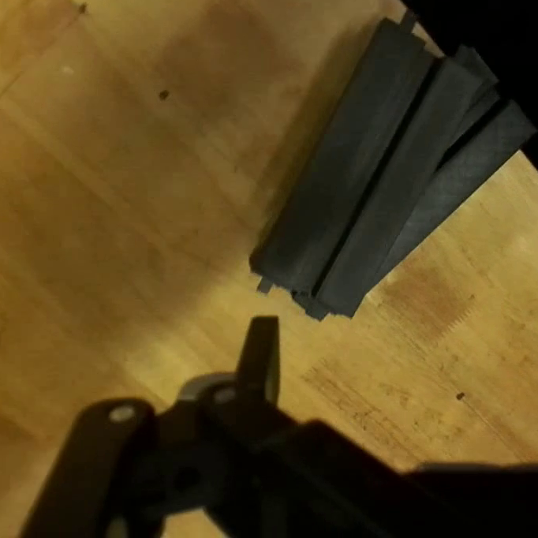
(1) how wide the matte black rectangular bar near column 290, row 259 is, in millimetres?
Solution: about 38 millimetres
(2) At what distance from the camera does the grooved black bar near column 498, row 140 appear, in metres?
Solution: about 0.353 metres
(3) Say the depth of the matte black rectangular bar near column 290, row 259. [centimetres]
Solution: about 35.7 centimetres
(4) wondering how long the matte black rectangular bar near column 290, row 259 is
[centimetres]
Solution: about 16.8 centimetres
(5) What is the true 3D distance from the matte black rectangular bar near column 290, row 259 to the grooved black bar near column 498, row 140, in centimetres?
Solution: about 14.6 centimetres
